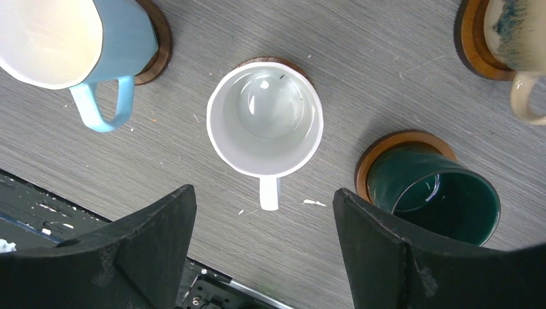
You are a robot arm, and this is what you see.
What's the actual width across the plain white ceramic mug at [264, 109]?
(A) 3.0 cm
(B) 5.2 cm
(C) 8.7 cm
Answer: C
